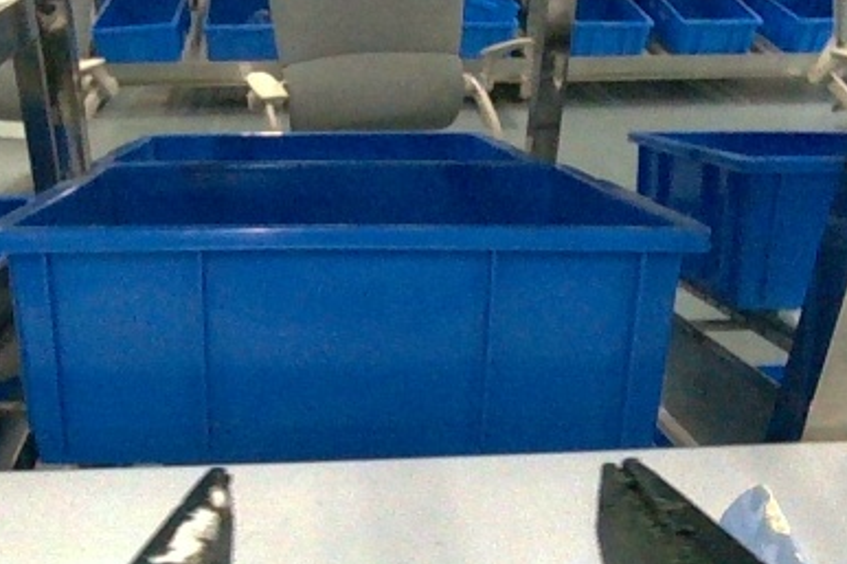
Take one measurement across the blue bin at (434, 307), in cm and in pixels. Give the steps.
Physical span ≈ 44.0 cm
Edge pixels: (18, 316), (671, 302)
Span in the image = √((671 − 18)² + (316 − 302)²) = 653 px
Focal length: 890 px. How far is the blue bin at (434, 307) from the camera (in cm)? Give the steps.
Depth = focal length × physical span / span in the image = 890 × 44.0 / 653 = 60.0 cm
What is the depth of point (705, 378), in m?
0.744
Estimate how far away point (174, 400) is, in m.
0.605
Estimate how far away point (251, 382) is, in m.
0.604
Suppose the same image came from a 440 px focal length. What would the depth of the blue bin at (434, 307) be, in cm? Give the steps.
Depth = focal length × physical span / span in the image = 440 × 44.0 / 653 = 29.6 cm
